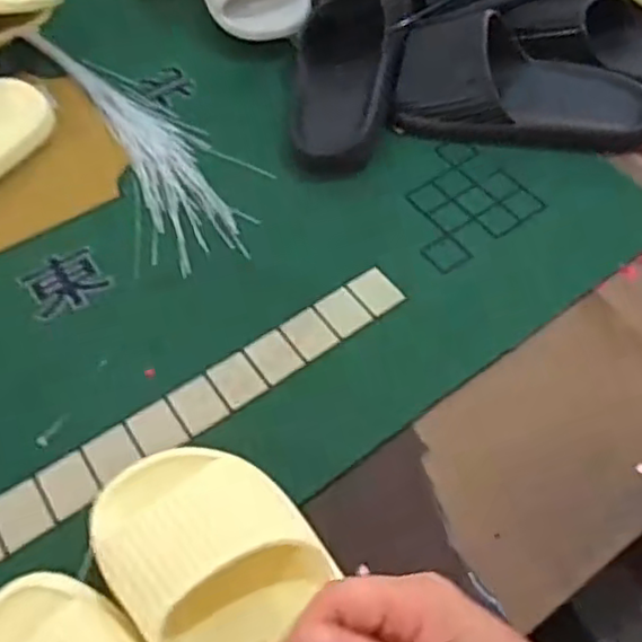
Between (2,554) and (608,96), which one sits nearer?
(2,554)

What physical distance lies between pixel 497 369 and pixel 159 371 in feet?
0.802

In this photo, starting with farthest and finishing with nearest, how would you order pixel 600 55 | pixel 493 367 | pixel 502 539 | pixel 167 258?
1. pixel 600 55
2. pixel 167 258
3. pixel 493 367
4. pixel 502 539

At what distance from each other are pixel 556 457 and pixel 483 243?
18.7cm

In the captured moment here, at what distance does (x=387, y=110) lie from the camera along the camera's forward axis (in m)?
0.652

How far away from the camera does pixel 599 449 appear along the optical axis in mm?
476

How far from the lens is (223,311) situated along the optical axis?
0.576 metres

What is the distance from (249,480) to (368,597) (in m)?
0.185

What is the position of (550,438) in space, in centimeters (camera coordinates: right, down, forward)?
(15.5, 8.0, 48.6)

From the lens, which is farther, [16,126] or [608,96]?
[16,126]

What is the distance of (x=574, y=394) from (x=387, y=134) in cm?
29.5

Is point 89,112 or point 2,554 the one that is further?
point 89,112

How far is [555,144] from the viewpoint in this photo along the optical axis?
624 mm

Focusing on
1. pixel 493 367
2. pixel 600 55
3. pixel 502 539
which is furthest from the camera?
pixel 600 55

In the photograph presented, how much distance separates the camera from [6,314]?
23.03 inches

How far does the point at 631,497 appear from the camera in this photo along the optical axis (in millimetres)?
457

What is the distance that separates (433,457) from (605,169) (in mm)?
302

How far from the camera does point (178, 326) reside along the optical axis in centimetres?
57.2

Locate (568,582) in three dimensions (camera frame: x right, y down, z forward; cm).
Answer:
(15.0, 15.8, 43.9)

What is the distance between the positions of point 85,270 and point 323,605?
15.76 inches

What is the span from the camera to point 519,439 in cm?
48.7

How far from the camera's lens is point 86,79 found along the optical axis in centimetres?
74.2

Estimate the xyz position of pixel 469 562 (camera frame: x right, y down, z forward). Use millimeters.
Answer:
(91, 146, 448)
